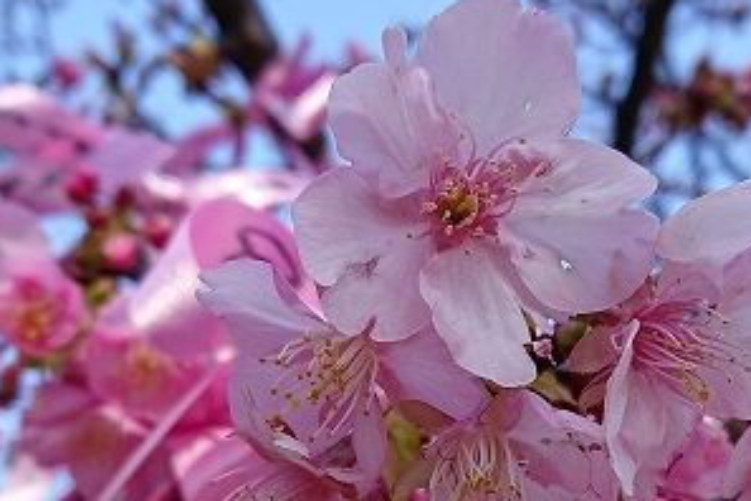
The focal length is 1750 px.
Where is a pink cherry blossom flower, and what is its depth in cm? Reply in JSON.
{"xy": [471, 191], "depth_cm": 16.5}
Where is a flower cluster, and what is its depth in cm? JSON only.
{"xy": [405, 327], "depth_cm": 15.8}
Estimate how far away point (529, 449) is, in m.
0.162
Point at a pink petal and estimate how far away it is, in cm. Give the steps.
Position in the image: (582, 228)
Endpoints: (567, 312), (595, 145)
Size in pixels = √((595 - 567)² + (312 - 145)²) = 169 px
True size ≈ 1.6 cm
Depth = focal length · true size / size in pixels = 1750 · 1.6 / 169 = 16.6 cm
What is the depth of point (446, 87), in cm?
16.6
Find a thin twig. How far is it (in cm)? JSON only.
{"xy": [661, 8], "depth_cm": 41.8}
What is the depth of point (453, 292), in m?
0.159
